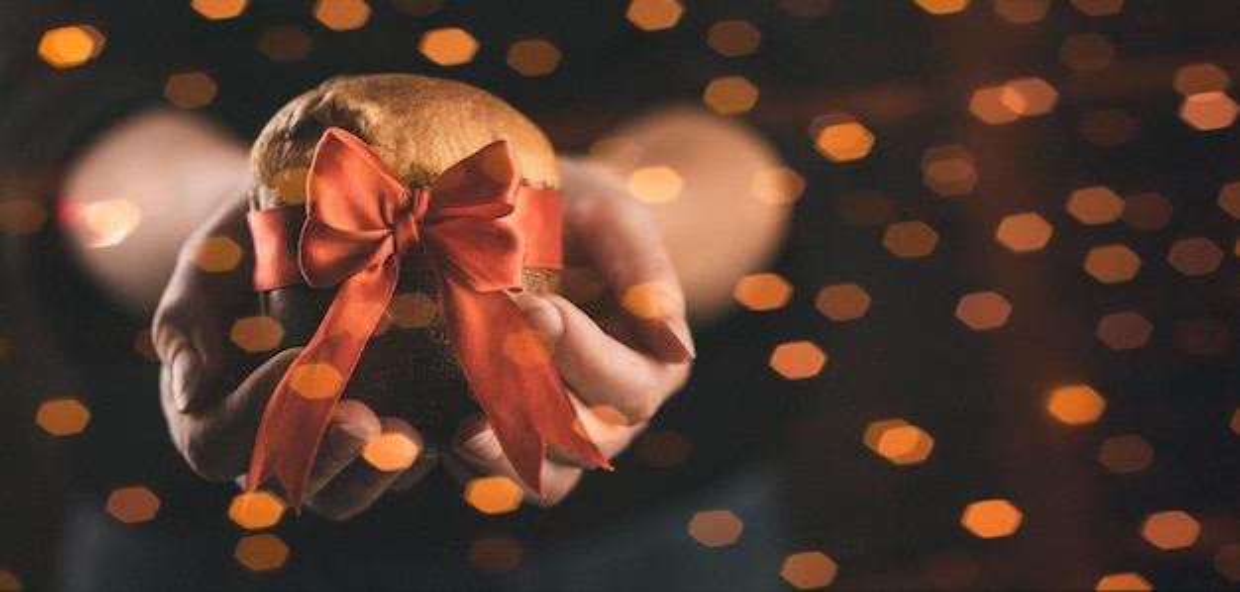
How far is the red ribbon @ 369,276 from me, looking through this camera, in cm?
It's roughly 54.4 cm from the lens.
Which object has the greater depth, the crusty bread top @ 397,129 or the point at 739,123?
I think the point at 739,123.
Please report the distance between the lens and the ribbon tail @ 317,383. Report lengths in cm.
54.3 cm, roughly.
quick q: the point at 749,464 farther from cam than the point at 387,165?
Yep
